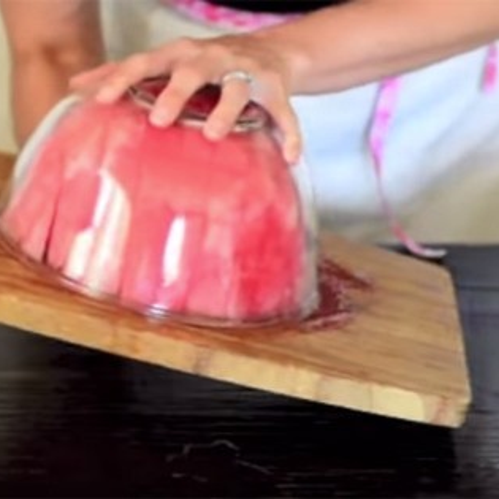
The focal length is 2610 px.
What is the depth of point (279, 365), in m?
1.69
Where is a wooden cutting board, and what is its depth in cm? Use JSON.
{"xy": [303, 360], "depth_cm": 170.2}
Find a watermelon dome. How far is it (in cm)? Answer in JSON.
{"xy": [163, 213], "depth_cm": 170.3}
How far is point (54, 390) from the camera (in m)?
1.81
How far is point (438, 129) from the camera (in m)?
2.15
